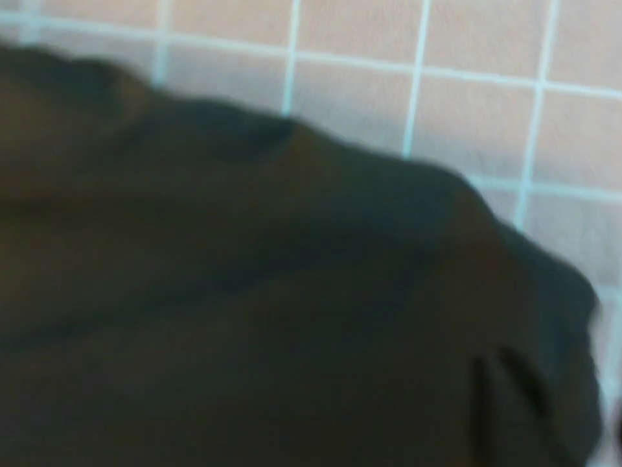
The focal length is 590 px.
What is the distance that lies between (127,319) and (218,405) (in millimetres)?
42

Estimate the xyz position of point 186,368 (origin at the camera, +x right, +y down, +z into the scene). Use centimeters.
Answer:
(-4.1, 4.5, 19.8)

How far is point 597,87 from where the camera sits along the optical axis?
0.730 feet

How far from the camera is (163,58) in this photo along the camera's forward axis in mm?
227

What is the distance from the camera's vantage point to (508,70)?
8.80 inches

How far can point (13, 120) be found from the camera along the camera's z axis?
204 mm

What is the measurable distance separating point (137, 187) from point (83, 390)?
0.227ft

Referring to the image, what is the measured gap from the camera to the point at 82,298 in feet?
0.661

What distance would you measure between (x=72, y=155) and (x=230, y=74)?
6.3cm

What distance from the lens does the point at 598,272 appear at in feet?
0.751

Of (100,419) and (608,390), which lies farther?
(608,390)

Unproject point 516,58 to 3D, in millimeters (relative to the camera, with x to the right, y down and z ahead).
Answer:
(79, -67, 223)

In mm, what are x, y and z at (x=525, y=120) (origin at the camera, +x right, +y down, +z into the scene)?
(84, -44, 225)

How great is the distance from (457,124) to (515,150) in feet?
0.083

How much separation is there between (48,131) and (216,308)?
0.080m

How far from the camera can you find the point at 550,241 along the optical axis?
22.9 centimetres

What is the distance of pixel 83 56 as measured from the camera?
22.9 centimetres

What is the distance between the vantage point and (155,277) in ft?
0.664
